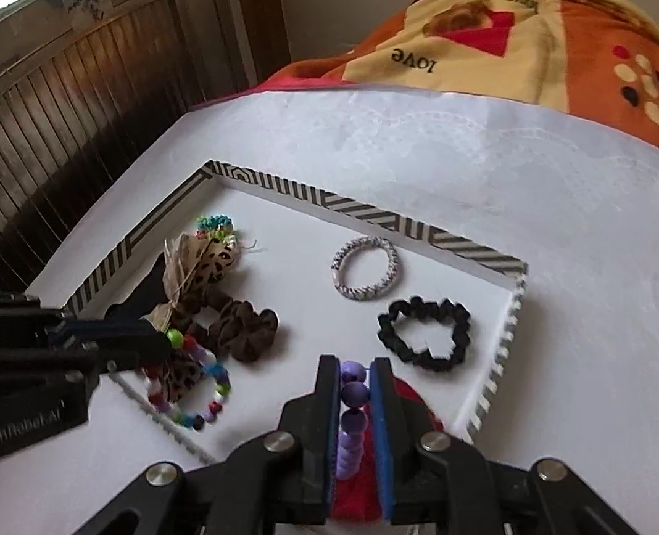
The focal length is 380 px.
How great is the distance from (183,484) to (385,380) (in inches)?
2.43

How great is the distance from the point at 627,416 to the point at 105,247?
0.514 m

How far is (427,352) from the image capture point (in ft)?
0.786

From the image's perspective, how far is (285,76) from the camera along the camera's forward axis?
0.430 meters

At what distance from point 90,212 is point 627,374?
59.0 cm

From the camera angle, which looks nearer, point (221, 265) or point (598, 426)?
point (598, 426)

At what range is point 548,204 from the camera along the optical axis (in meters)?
0.295

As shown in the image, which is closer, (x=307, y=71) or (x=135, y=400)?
(x=135, y=400)

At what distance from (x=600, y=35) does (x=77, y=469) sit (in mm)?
769

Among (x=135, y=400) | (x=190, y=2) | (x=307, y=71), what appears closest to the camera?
(x=135, y=400)

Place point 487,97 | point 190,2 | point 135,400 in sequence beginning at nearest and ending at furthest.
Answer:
point 135,400, point 487,97, point 190,2

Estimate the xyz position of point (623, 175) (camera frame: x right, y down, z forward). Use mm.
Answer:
(284, -91, 277)

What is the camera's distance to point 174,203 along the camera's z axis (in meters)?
0.360

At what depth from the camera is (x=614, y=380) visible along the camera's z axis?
21.5cm

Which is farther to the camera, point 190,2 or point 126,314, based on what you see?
point 190,2

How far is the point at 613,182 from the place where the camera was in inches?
11.01

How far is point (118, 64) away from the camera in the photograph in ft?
1.517

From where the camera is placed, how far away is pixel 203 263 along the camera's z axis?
291mm

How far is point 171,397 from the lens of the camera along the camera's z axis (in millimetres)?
248

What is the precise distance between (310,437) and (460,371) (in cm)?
19.2

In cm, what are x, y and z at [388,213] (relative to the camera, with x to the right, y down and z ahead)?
(4.7, -4.3, 29.9)

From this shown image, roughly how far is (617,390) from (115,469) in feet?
1.247

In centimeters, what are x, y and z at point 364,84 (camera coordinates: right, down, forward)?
(3.8, -20.6, 38.8)
